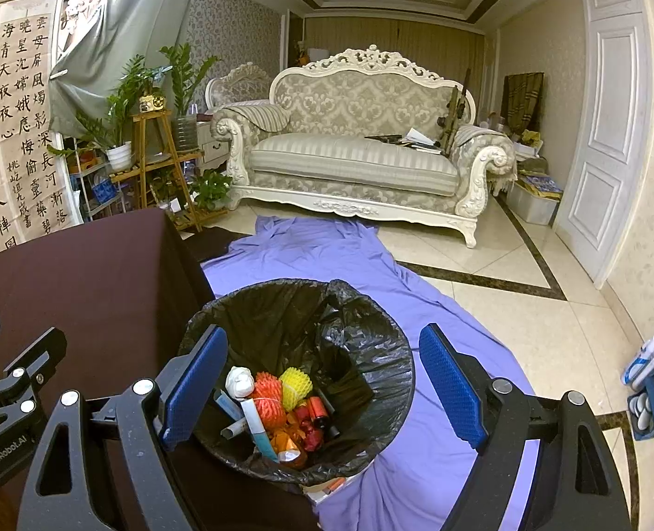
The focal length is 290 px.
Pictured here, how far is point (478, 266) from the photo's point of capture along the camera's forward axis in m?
1.434

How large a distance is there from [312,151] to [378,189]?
43.7 cm

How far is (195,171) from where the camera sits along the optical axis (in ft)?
6.974

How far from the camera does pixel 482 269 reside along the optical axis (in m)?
1.410

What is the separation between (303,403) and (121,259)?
32.2 centimetres

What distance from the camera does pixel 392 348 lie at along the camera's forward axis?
12.45 inches

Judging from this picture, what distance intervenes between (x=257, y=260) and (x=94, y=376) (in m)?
1.240

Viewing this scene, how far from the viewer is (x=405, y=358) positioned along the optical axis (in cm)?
29.8

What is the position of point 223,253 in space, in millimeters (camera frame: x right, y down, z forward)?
(-541, -62, 1434)

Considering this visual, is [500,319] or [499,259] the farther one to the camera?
[499,259]

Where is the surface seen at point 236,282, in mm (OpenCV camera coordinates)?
(-410, 78, 1250)

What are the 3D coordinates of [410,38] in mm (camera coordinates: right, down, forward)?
(1552, -4149, 3876)

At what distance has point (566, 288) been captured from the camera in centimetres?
127.3

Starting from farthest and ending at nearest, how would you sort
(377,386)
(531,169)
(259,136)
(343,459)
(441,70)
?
(441,70)
(531,169)
(259,136)
(377,386)
(343,459)

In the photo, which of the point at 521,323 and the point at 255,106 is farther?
the point at 255,106

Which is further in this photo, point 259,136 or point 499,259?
point 259,136

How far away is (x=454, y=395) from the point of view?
79 millimetres

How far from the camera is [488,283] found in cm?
131.1

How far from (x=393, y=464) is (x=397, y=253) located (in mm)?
1109

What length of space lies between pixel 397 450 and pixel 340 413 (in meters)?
0.432

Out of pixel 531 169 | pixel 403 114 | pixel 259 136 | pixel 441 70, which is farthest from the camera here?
pixel 441 70

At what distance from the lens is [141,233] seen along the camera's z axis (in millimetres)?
366

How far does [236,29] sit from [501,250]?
382.4 cm
